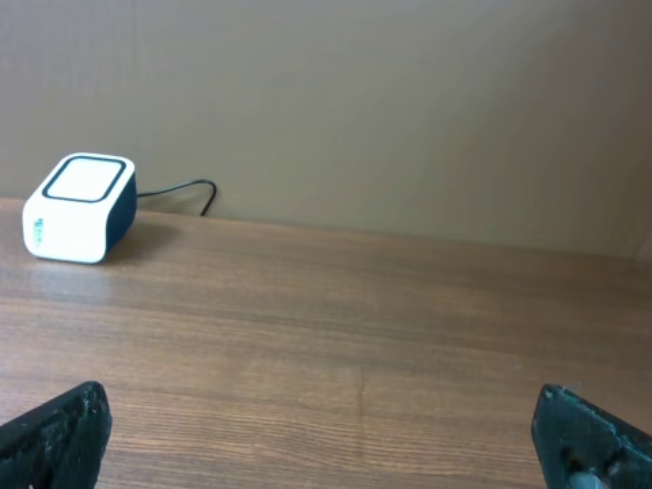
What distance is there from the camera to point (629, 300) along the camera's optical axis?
55.7 centimetres

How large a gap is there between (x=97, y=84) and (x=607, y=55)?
64.7 centimetres

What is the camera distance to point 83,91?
55.9 cm

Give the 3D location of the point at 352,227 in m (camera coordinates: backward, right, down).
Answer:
(-0.646, 0.039, -0.025)

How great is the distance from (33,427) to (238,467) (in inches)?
9.46

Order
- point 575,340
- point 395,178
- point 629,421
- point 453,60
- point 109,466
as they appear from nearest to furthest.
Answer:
point 109,466 < point 629,421 < point 575,340 < point 453,60 < point 395,178

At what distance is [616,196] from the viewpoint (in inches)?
24.78

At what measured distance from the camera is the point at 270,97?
0.567 metres

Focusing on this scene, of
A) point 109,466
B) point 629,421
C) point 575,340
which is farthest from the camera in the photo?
point 575,340

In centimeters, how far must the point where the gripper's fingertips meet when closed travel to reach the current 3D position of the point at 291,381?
27.6

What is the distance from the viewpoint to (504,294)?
0.531 m

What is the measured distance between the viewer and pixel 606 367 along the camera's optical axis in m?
0.427

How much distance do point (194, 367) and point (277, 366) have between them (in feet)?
0.223

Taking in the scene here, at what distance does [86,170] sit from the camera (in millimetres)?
509

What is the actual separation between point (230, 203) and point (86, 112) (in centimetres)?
21.9

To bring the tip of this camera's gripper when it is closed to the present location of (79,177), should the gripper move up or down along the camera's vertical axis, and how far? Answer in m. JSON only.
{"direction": "up", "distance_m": 0.112}

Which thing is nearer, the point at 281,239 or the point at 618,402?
the point at 618,402

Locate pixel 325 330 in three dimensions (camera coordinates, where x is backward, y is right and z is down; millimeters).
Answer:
(-425, -1, 83)

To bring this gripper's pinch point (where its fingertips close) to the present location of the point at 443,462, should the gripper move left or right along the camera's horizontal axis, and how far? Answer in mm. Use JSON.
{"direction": "right", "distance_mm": 83}

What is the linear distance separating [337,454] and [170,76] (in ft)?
1.582

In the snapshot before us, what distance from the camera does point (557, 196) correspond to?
629 millimetres

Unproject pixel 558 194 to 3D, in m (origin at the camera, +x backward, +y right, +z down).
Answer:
(-0.629, 0.333, -0.071)

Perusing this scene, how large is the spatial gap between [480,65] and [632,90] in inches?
8.04

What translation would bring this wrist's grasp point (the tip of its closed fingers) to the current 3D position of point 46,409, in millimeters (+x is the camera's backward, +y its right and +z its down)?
(18, -48, -6)

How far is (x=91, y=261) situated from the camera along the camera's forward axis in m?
0.476

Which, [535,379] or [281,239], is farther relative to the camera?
[281,239]

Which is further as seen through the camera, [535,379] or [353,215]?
[353,215]
